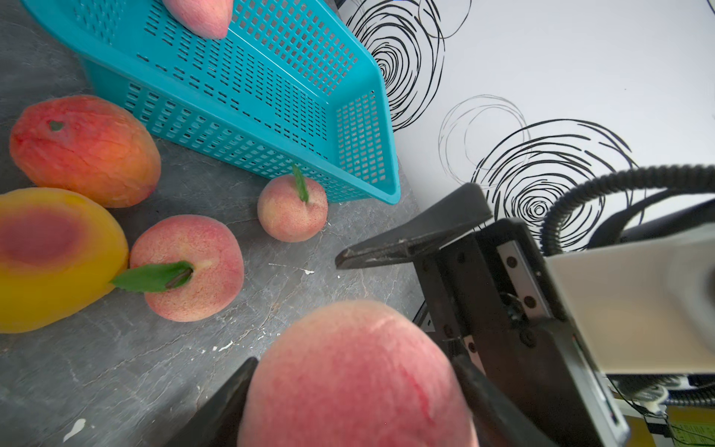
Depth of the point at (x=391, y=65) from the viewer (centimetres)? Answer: about 65.8 centimetres
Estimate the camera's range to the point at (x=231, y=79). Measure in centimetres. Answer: about 32.6 centimetres
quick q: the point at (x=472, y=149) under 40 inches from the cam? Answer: yes
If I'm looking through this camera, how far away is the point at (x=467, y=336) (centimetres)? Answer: about 14.8 centimetres
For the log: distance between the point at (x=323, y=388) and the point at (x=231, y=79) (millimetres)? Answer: about 373 millimetres
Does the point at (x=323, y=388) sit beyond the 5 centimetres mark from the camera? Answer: yes
